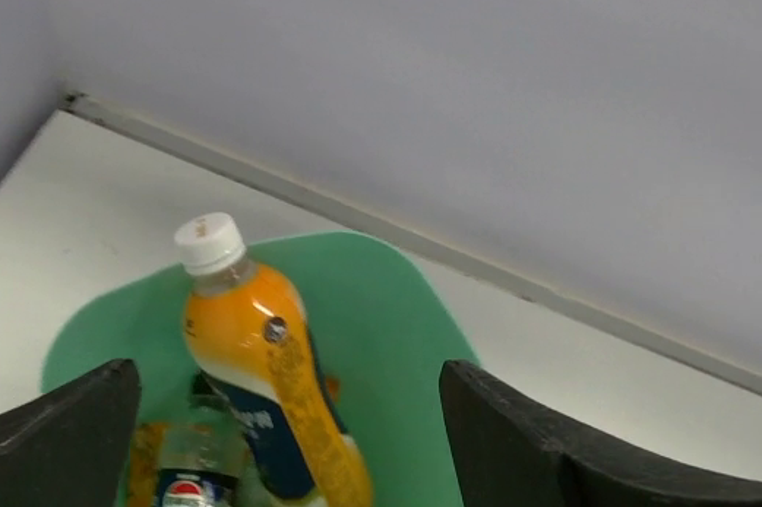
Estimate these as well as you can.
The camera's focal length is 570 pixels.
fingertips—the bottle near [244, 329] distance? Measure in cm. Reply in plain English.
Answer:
Approximately 11.9 cm.
